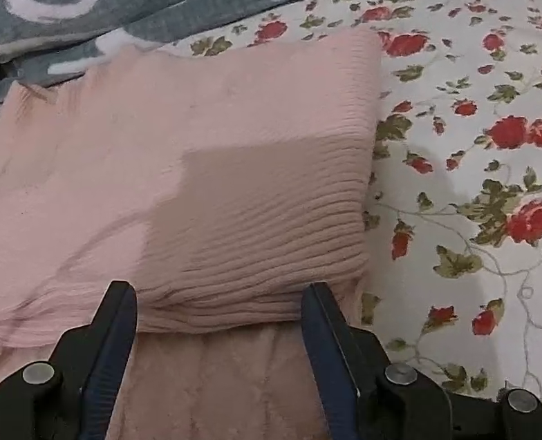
When pixel (71,37) and pixel (86,153) are compared by distance to the camera, the closer is pixel (86,153).
Going straight from pixel (531,230) to pixel (20,287) covers 19.6 centimetres.
Of pixel (531,230) and pixel (20,287), the one nearer the lens is pixel (531,230).
In this image, the depth of pixel (131,434) is roughly 11.7 centimetres.
Between pixel (61,199) and pixel (357,134), the one closer to the camera is pixel (357,134).
